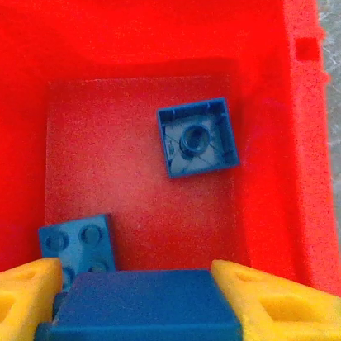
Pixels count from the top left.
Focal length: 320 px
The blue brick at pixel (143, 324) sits 0.032 meters from the gripper's fingertips.
